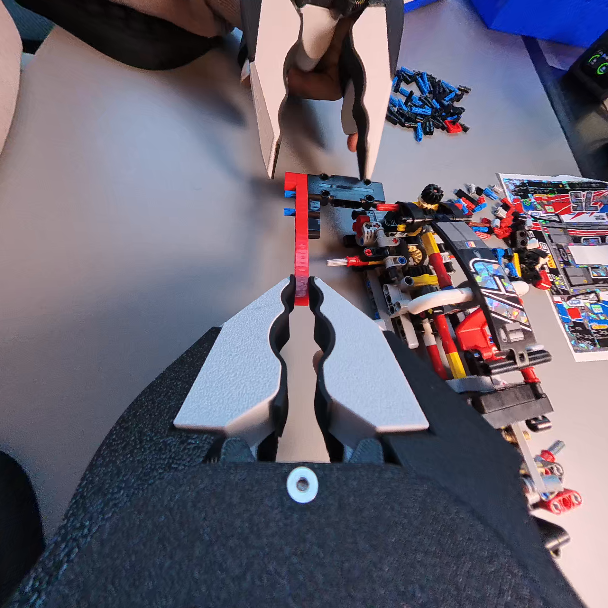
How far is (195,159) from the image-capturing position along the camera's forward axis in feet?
0.70

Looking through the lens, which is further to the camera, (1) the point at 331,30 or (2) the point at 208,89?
(2) the point at 208,89

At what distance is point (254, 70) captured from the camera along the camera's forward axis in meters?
0.16

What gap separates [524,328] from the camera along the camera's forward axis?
13.2 cm

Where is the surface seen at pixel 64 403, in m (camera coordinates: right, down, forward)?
(-0.129, 0.054, 0.139)

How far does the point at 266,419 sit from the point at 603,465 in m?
0.28

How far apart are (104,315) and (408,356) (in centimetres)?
17.3

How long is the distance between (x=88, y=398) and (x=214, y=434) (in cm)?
12.7

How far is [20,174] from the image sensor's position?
17.8 cm

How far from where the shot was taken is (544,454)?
0.17 metres

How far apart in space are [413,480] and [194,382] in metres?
0.06

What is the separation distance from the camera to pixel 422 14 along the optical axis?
380 millimetres

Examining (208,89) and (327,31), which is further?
(208,89)

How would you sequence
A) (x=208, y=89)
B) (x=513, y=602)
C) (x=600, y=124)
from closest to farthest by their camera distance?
(x=513, y=602)
(x=208, y=89)
(x=600, y=124)

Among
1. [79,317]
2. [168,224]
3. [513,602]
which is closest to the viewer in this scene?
[513,602]

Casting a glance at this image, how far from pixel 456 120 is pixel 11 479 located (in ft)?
1.49

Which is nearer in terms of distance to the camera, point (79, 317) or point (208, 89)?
point (79, 317)

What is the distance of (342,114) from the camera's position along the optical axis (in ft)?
0.74

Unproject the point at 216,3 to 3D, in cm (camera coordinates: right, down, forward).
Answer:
(-7.3, -25.0, 21.6)

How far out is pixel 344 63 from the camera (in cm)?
18.3

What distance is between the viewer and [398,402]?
0.228 ft

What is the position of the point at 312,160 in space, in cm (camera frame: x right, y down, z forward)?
(0.8, -13.1, 23.8)

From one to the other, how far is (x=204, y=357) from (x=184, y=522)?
0.147 feet
